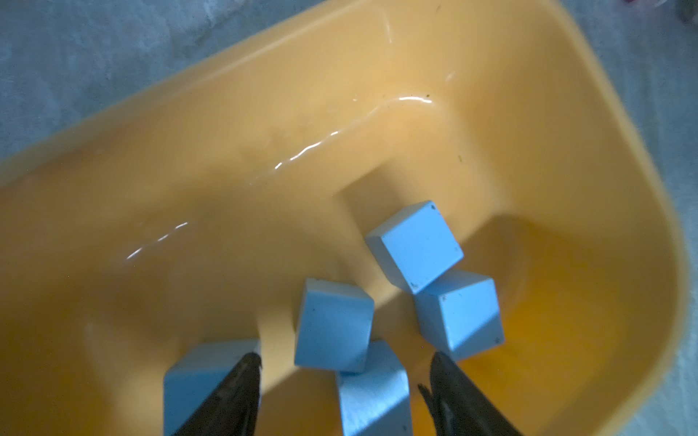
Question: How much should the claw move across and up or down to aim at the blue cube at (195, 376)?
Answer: 6.0 centimetres to the left; 0.7 centimetres down

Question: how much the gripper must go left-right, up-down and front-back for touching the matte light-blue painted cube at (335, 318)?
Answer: 0.4 centimetres to the left; 0.5 centimetres up; 1.5 centimetres forward

